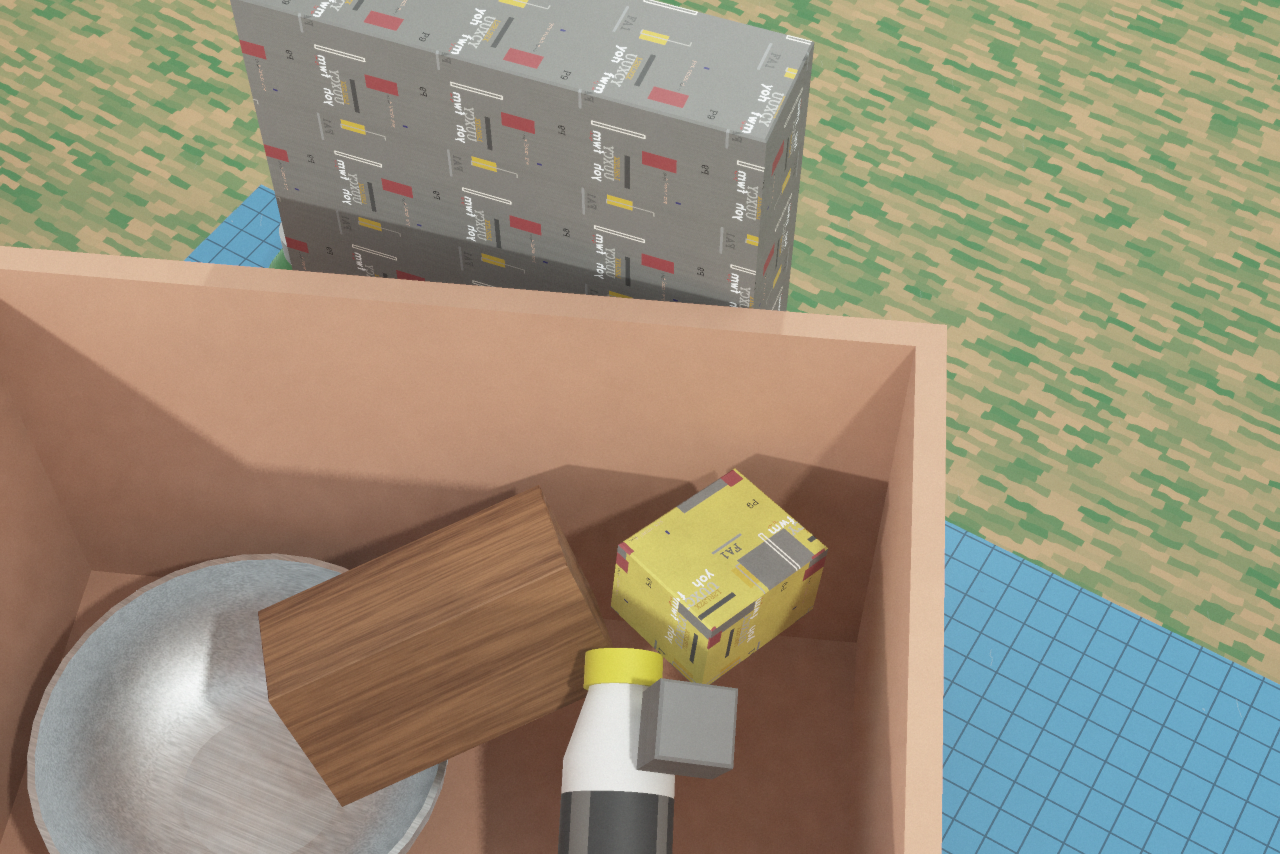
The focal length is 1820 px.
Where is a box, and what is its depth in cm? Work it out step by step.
Position in the image: (717, 577)
Edges: (639, 633), (794, 519)
Apparent span = √((794 - 639)² + (633 - 519)²) = 192 px
True span ≈ 7.4 cm
Distance = focal length × true span / apparent span = 1820 × 7.4 / 192 = 70.1 cm
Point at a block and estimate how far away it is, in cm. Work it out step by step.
Position in the image: (687, 729)
Edges: (640, 724), (734, 732)
Apparent span = √((734 - 640)² + (732 - 724)²) = 94 px
True span ≈ 3.5 cm
Distance = focal length × true span / apparent span = 1820 × 3.5 / 94 = 67.8 cm
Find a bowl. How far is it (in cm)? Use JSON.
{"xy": [196, 732], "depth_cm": 79.7}
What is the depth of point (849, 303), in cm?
174.7
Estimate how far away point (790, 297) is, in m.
1.75
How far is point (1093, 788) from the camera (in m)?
0.79
